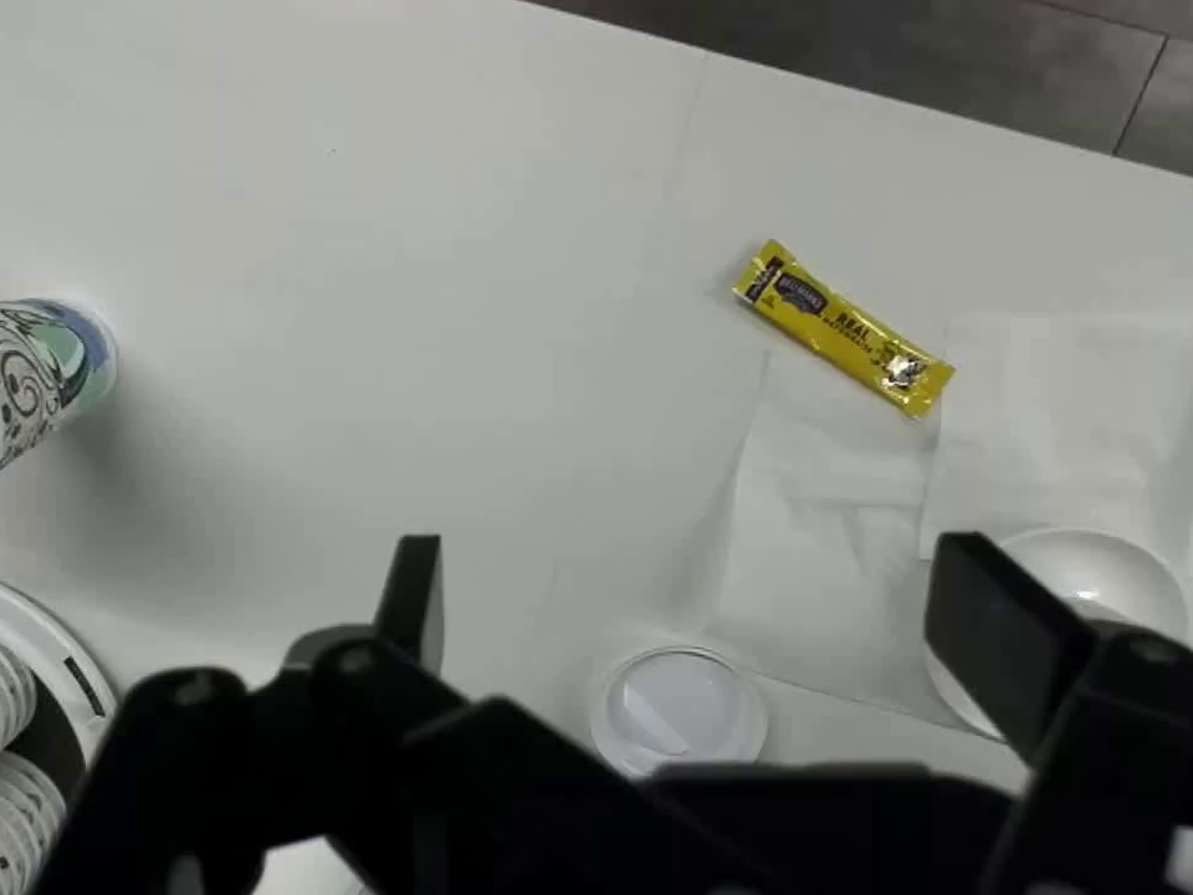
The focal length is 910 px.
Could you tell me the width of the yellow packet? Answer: Approx. 26 mm.
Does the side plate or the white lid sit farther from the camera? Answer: The white lid.
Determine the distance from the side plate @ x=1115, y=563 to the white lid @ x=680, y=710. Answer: Approx. 222 mm.
